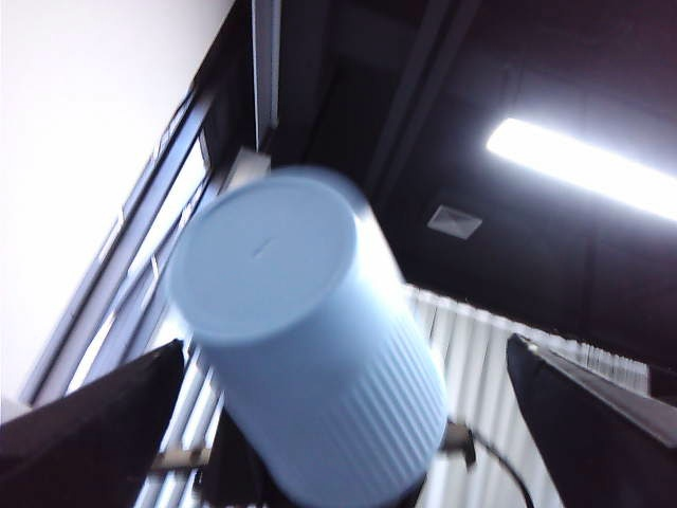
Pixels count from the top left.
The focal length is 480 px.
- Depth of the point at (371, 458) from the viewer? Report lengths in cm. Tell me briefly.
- About 13.7 centimeters.
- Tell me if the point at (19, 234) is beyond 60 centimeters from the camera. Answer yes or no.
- yes
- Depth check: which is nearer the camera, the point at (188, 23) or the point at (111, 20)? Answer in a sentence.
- The nearer one is the point at (111, 20).
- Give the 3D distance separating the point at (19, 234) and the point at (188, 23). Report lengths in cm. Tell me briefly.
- Looks like 91.8 centimeters.
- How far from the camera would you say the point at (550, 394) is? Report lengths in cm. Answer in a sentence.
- It's about 11.0 centimeters away.
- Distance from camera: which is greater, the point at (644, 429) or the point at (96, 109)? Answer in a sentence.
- It's the point at (96, 109).
